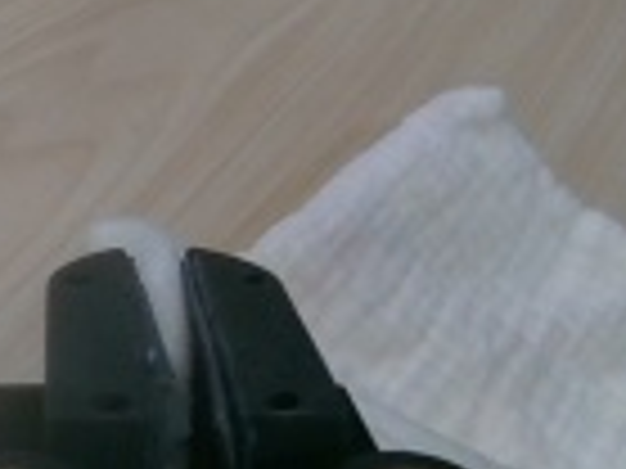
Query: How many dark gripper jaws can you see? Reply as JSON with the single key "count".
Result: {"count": 2}
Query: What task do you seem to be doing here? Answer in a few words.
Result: Handling a white cloth
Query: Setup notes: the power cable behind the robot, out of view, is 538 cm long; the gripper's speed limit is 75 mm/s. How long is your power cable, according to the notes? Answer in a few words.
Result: 538 cm
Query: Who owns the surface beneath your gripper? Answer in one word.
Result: Unknown
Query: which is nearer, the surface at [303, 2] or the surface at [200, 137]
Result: the surface at [200, 137]
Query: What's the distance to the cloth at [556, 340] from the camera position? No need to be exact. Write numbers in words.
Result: twenty-six centimetres
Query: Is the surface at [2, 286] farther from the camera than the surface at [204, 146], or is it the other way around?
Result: the surface at [204, 146]
